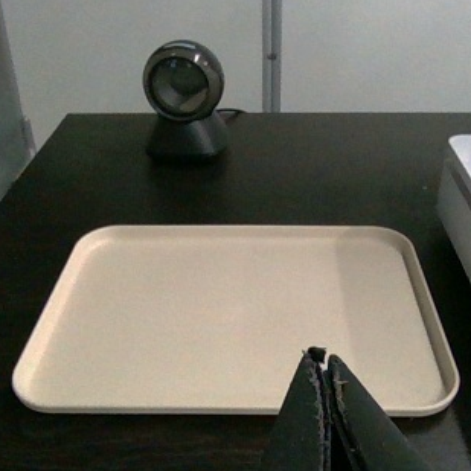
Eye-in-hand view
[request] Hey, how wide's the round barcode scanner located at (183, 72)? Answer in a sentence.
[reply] The round barcode scanner located at (183, 72) is roughly 8 cm across.
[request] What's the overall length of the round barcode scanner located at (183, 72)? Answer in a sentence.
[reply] From one end to the other, the round barcode scanner located at (183, 72) is roughly 13 cm.
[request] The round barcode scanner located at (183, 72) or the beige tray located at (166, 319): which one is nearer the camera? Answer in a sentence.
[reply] Between the round barcode scanner located at (183, 72) and the beige tray located at (166, 319), the one more in the foreground is the beige tray.
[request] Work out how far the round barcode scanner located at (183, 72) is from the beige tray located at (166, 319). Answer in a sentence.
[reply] In the real scene, the round barcode scanner located at (183, 72) and the beige tray located at (166, 319) are separated by 31 cm, point to point.
